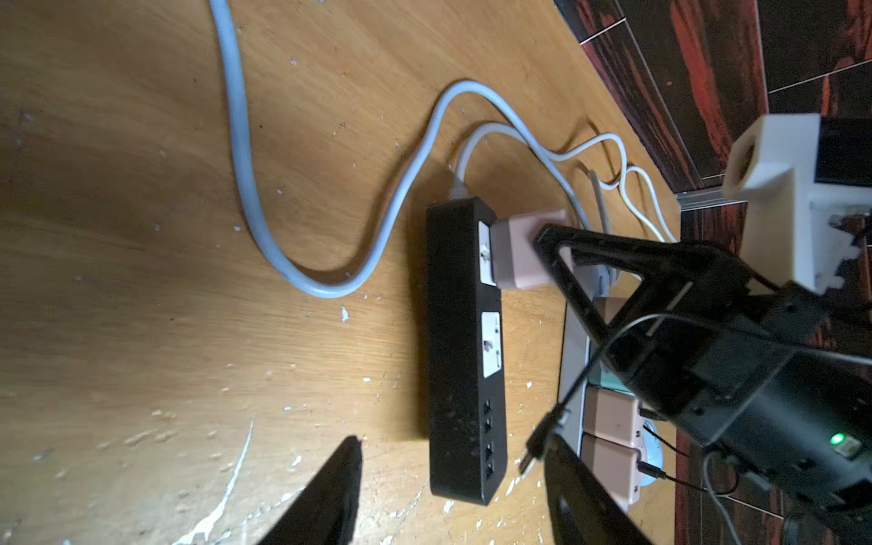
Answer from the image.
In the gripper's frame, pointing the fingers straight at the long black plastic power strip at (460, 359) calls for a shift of 0.8 cm to the right and 2.8 cm down.
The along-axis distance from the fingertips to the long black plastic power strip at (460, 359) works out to 7.0 cm.
